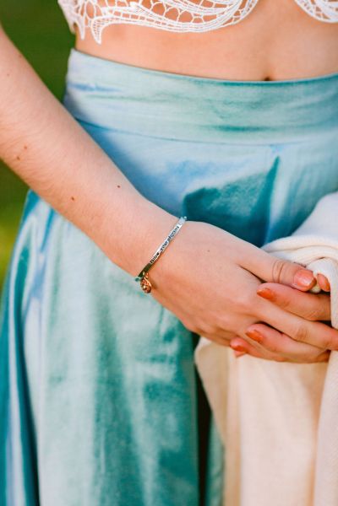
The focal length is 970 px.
**Guess the length of the bracelet at (156, 256).
a) 33 millimeters
b) 63 millimeters**
b

**Can you tell how far the bracelet at (156, 256) is from the camera?
a) 5525 millimeters
b) 2801 millimeters
c) 720 millimeters
d) 1420 millimeters**
c

